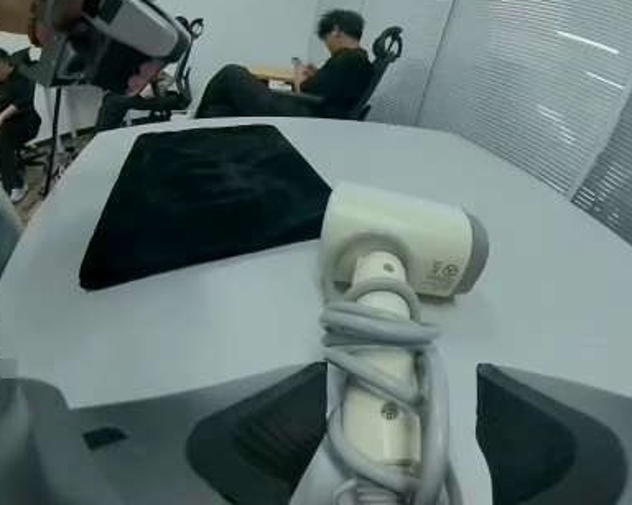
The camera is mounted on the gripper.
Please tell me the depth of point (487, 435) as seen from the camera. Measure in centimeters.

6.1 cm.

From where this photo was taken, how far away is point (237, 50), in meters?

2.561 m.

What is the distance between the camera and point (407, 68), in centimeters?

138.0 cm.

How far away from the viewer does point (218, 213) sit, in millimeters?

255 mm.

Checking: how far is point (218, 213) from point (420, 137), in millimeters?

582 mm.

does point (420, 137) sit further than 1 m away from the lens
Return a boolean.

False

